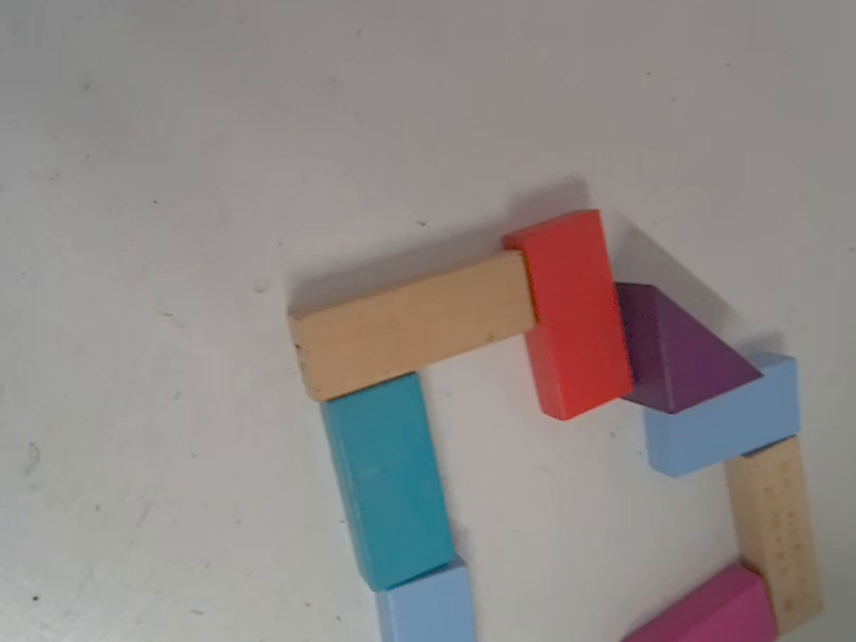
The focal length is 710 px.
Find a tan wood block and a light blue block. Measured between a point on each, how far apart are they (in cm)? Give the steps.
Tan wood block: at (368, 340), depth ~ 21.8 cm
Light blue block: at (745, 420), depth ~ 27.1 cm
Gap in the image plane ~ 14.6 cm
Depth gap = 27.1 - 21.8 = 5.3 cm
Straight-line distance = sqrt(gap in the image plane**2 + depth gap**2) = sqrt(14.6**2 + 5.3**2) = 15.5 cm
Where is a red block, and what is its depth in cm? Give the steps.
Position in the image: (574, 340)
Edges: (550, 219), (590, 408)
Apparent span = sqrt((590 - 550)**2 + (408 - 219)**2) = 193 px
True span ~ 6.2 cm
Depth = focal length * true span / apparent span = 710 * 6.2 / 193 = 22.8 cm
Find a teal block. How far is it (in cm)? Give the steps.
Position in the image: (382, 447)
Edges: (369, 387), (412, 579)
Apparent span = sqrt((412 - 369)**2 + (579 - 387)**2) = 197 px
True span ~ 6.1 cm
Depth = focal length * true span / apparent span = 710 * 6.1 / 197 = 22.0 cm
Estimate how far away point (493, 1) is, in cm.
23.7
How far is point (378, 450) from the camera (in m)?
0.22
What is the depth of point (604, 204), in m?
0.26
